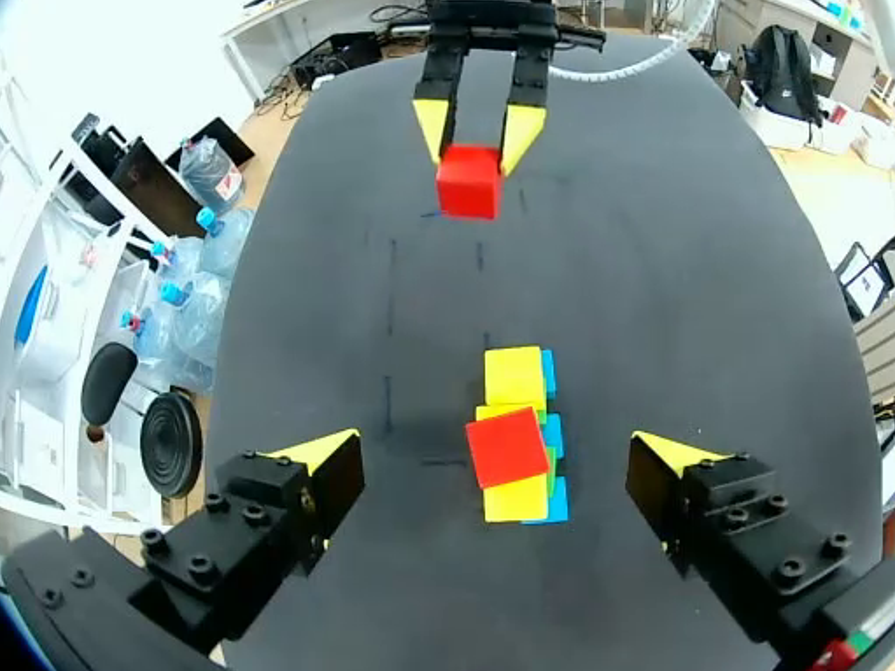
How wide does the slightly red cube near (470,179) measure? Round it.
Something like 3 centimeters.
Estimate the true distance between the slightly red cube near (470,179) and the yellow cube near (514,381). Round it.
roughly 11 centimeters
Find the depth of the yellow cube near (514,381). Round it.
It's 19 centimeters away.
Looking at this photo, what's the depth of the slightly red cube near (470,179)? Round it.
The camera is 18 centimeters from the slightly red cube near (470,179).
